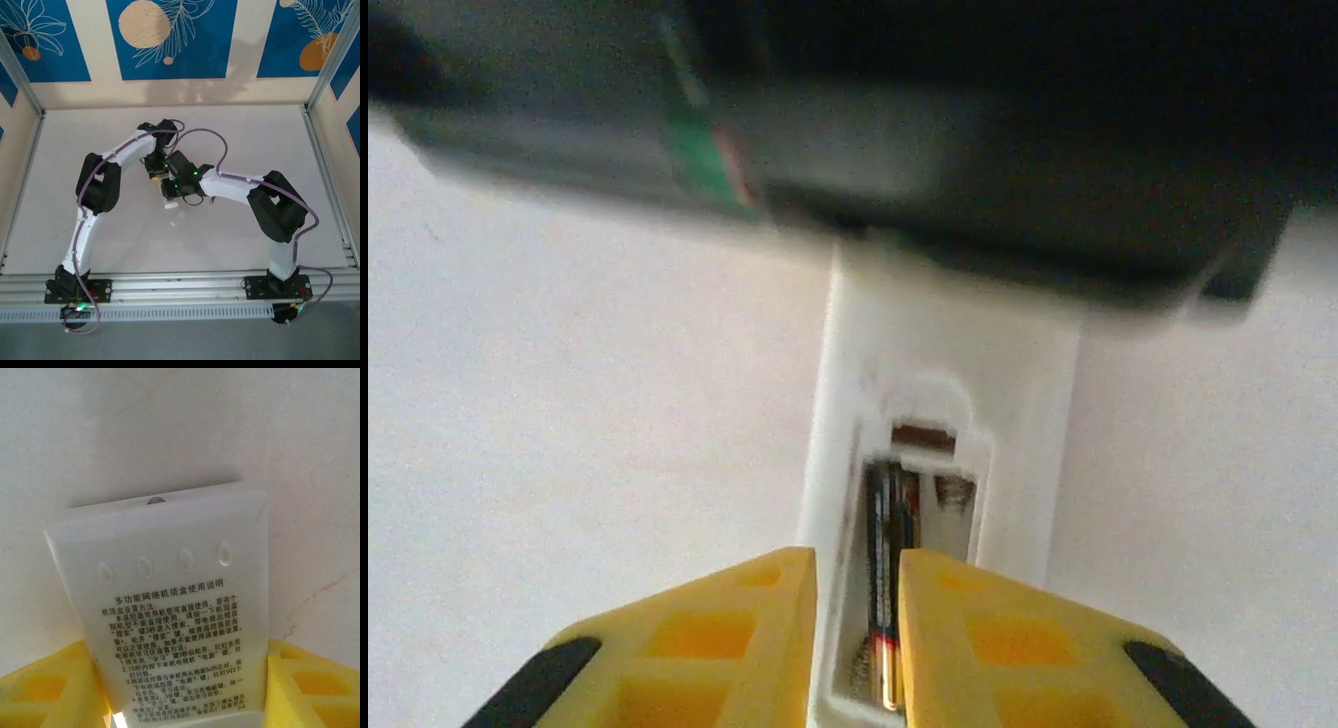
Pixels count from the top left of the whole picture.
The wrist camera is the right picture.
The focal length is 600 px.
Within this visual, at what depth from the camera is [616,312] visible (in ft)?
0.501

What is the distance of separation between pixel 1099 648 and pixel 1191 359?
70 millimetres

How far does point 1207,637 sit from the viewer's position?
0.363ft

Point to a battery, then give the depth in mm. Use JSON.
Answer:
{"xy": [886, 585], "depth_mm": 111}

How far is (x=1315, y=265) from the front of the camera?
10.6cm

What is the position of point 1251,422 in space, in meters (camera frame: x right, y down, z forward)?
(0.074, 0.011, 0.109)

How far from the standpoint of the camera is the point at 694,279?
0.478 feet

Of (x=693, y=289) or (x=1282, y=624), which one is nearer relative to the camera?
(x=1282, y=624)

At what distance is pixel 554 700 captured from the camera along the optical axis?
5.3 centimetres

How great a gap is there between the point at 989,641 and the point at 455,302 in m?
0.172

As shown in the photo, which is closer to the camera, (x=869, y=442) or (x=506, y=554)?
(x=869, y=442)

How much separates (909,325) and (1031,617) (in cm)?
5.5

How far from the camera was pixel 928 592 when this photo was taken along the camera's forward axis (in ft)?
0.245

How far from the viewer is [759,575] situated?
80 millimetres

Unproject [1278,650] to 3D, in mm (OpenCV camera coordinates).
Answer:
(78, 52, 107)

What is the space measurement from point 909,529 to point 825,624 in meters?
0.026

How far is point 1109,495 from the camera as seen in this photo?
4.57 inches

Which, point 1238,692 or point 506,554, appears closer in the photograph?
point 1238,692
